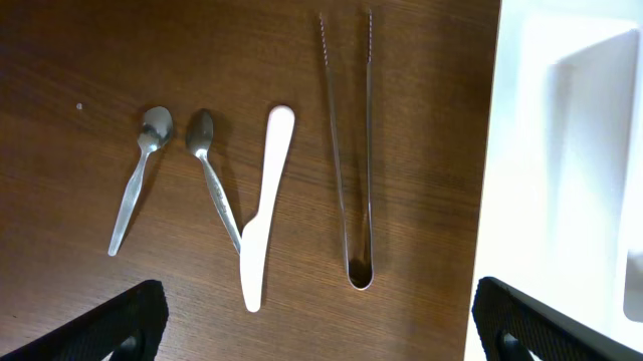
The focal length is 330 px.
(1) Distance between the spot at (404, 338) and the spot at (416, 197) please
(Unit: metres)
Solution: My estimate is 0.117m.
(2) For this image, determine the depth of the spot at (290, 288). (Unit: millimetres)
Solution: The camera is 275mm from the spot at (290, 288).
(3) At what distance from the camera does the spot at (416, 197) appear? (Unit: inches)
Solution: Close to 10.6in.
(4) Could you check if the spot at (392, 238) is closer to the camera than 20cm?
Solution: No
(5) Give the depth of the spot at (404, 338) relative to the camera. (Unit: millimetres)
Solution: Maybe 267mm.
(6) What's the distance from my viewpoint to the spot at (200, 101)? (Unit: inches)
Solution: The depth is 11.3in.
